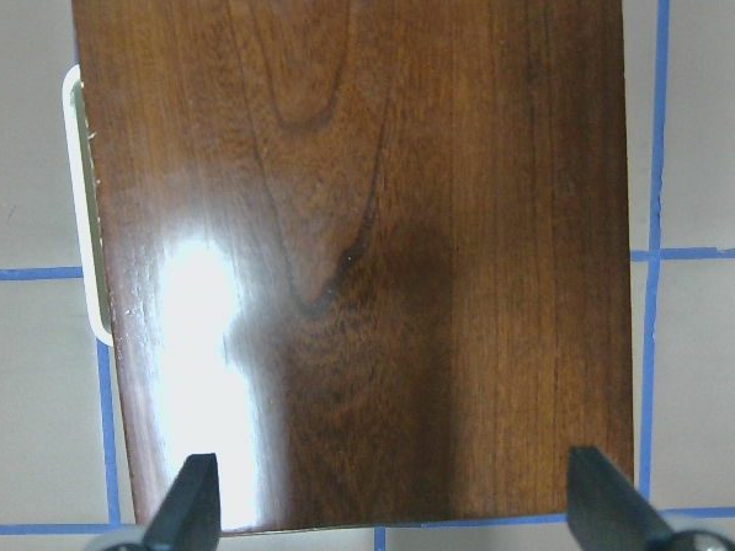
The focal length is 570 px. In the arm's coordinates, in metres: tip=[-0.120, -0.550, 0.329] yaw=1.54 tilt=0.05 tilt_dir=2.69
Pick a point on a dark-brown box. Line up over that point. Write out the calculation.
Dark-brown box: pixel (353, 230)
Spot straight below the gripper: (366, 354)
Error right in the picture ≈ -0.005 m
Error up in the picture ≈ 0.063 m
Picture right, in the arm's axes = (cos(yaw), sin(yaw)) = (cos(1.54), sin(1.54)) = (0.031, 1.000)
Picture up, in the arm's axes = (-sin(yaw), cos(yaw)) = (-1.000, 0.031)
Move = error right · picture right + error up · picture up = -0.005 · (0.031, 1.000) + 0.063 · (-1.000, 0.031) = (-0.063, -0.003) m
Target = tip + move = (-0.120, -0.550) + (-0.063, -0.003) = (-0.183, -0.553) m
Distance to move = √((-0.063)² + (-0.003)²) = 0.063 m
Already lined up (within 0.02 m)? 0.063 ≥ 0.02, so no
